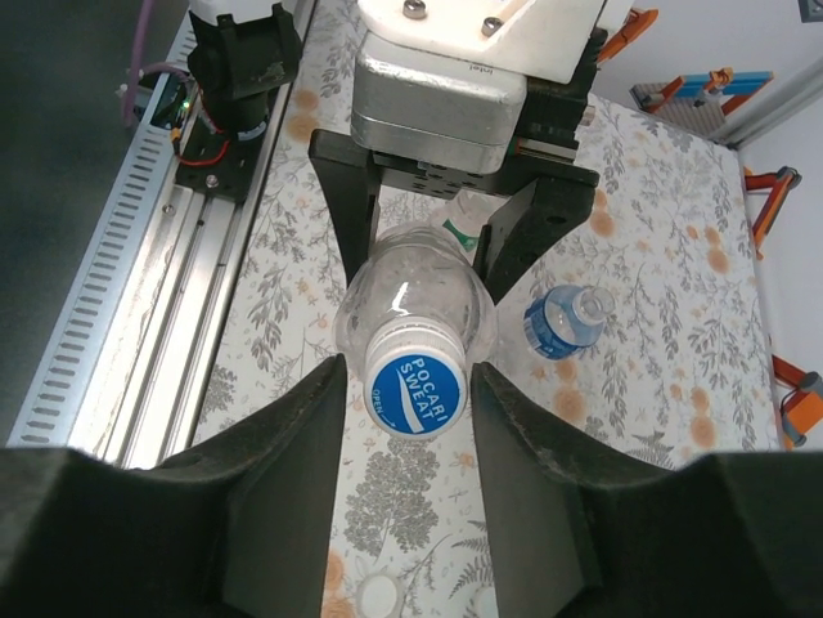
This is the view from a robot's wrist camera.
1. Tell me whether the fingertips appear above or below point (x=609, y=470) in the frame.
above
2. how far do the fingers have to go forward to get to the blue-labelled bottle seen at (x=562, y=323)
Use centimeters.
20.4cm
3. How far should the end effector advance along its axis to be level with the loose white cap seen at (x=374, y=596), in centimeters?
1.0cm
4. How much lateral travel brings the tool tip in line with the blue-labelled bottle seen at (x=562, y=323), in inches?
right: 5.3in
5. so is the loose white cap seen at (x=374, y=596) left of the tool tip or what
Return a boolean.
true
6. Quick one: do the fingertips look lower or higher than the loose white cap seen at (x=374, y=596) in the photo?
higher
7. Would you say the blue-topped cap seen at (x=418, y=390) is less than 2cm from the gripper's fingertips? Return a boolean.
true
